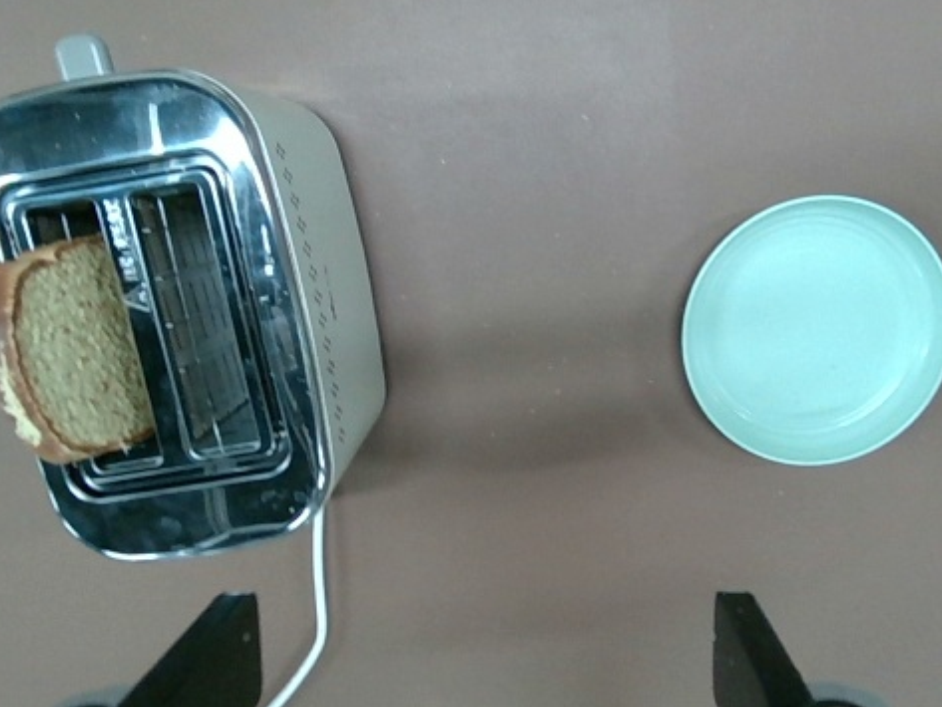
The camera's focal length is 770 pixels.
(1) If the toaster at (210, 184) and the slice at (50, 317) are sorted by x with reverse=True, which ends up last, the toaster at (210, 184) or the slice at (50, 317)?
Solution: the slice
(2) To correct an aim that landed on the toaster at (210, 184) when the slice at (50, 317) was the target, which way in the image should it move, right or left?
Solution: left
